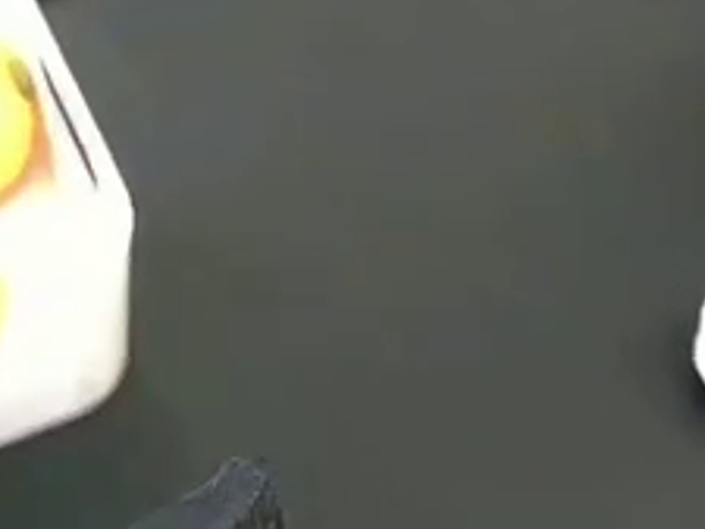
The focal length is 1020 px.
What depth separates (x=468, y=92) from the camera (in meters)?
0.421

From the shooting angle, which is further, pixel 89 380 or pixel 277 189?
pixel 277 189

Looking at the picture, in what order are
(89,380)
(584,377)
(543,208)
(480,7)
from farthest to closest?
1. (480,7)
2. (543,208)
3. (584,377)
4. (89,380)

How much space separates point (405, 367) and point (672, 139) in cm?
16.0

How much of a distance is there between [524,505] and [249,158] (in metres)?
0.166

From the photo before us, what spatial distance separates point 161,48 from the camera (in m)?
0.419

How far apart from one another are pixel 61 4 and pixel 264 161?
0.109 metres

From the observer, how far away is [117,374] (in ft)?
1.104

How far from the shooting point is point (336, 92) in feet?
1.362

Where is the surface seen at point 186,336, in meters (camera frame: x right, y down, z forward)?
(-0.055, 0.025, 0.352)

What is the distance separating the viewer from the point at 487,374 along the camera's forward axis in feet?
1.158

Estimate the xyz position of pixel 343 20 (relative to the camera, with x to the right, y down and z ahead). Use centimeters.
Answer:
(-0.2, -10.2, 43.7)

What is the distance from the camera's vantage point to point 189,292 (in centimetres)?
36.1

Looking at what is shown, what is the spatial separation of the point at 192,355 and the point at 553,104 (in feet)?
0.600

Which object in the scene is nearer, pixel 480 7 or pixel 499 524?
pixel 499 524

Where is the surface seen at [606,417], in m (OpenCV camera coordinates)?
(0.090, 0.054, 0.347)

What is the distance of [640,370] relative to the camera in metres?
0.357

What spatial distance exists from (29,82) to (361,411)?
15.0 centimetres

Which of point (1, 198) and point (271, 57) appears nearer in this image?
point (1, 198)

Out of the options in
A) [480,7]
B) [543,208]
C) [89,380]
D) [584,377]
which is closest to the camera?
[89,380]

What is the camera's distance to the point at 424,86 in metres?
0.421

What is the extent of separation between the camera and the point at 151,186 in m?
0.383

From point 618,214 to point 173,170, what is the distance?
17.0cm
